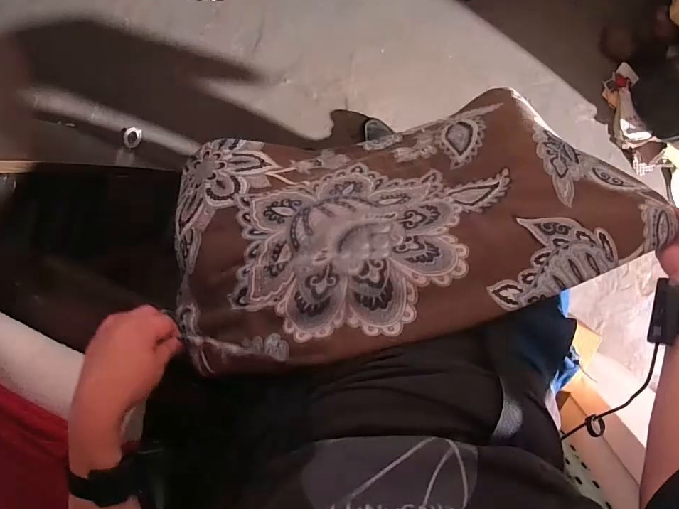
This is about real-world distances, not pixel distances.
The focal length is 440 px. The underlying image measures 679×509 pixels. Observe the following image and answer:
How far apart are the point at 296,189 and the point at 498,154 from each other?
0.26 meters

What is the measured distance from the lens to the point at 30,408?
381mm

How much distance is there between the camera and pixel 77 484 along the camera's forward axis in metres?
0.31

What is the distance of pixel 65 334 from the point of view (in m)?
0.47

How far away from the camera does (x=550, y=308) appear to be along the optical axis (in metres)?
0.44

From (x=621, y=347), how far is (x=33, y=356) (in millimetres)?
1449

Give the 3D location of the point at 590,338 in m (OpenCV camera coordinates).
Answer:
(0.376, 0.119, 0.565)

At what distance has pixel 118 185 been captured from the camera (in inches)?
34.42

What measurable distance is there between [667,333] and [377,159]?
434 mm

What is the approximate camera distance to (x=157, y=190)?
1.05 m

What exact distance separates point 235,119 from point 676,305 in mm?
1147

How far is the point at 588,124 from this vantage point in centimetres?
107.1

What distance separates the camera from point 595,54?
104.9cm

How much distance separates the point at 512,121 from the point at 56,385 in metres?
0.67

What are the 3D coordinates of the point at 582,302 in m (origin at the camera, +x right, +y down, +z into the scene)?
(0.739, 0.135, 1.177)

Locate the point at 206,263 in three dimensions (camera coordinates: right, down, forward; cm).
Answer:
(-14.8, 0.8, 47.1)

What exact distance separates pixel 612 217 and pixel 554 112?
2.595 ft

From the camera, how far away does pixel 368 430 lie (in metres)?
0.31
